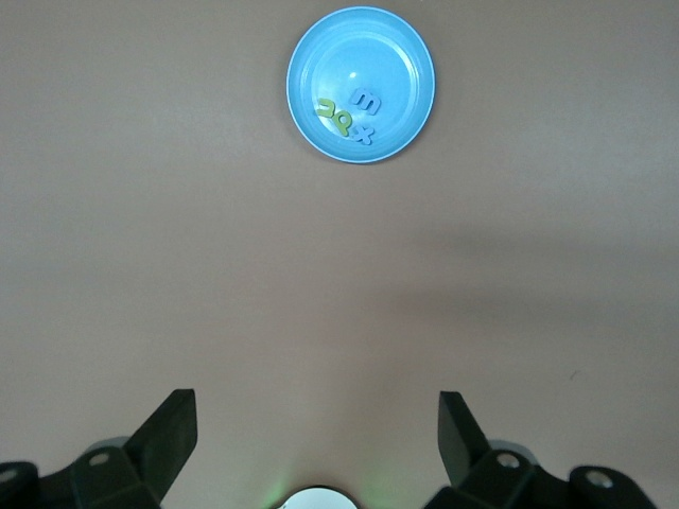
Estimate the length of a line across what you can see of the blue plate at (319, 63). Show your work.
True span ~ 19.9 cm
Opposite edges: (286, 85), (435, 85)
Span in pixels = 435 - 286 = 149 px
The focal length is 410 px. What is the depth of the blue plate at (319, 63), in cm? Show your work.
Depth = focal length * true span / span in pixels = 410 * 19.9 / 149 = 54.8 cm
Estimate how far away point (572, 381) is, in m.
0.646
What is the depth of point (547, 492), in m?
0.099
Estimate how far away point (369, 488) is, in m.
0.698
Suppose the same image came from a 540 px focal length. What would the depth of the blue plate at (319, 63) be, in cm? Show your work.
Depth = focal length * true span / span in pixels = 540 * 19.9 / 149 = 72.1 cm
